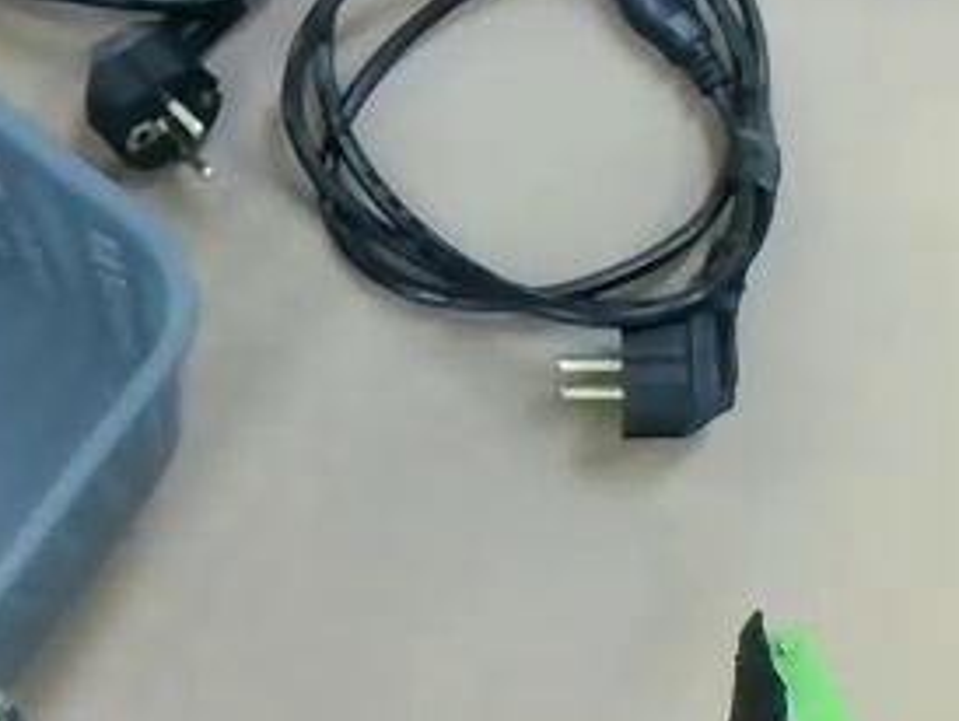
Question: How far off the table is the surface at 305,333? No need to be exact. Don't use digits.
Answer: Zero centimetres

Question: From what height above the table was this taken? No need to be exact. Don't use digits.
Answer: Thirty-seven centimetres

